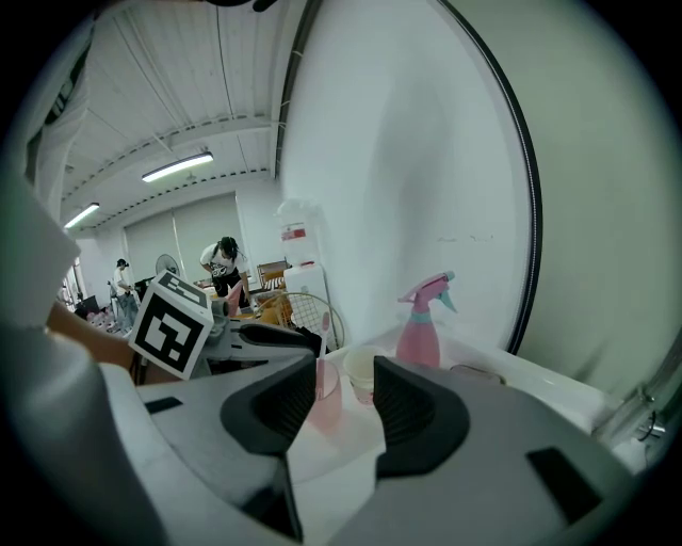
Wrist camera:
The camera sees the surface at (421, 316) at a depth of 0.2 meters.
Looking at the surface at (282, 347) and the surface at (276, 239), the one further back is the surface at (276, 239).
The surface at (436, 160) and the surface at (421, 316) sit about 0.3 meters from each other.
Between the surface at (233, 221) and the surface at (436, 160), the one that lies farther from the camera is the surface at (233, 221).
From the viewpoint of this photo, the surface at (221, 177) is 2.8 meters away.
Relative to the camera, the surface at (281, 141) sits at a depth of 2.1 meters.
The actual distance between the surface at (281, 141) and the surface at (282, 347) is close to 3.1 meters.
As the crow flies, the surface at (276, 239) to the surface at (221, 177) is 2.0 meters.
